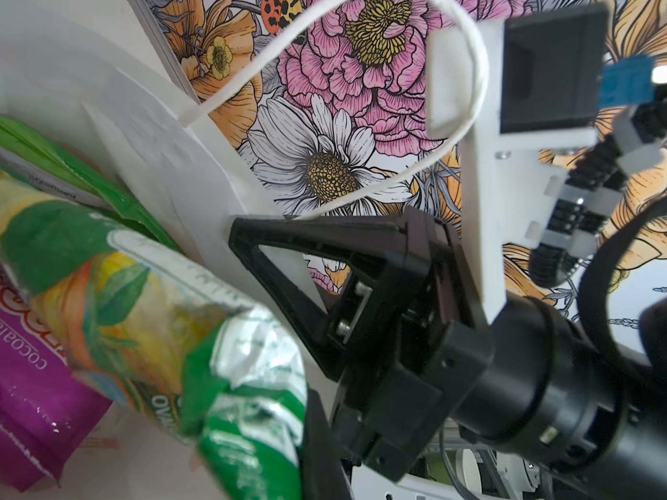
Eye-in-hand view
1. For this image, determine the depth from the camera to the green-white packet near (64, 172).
15.3 centimeters
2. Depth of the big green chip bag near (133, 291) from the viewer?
8.9 centimeters
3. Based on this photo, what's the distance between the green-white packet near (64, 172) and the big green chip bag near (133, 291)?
11.5 centimeters
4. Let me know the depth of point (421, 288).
13.3 centimeters
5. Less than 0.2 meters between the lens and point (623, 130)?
yes
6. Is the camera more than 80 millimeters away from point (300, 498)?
no
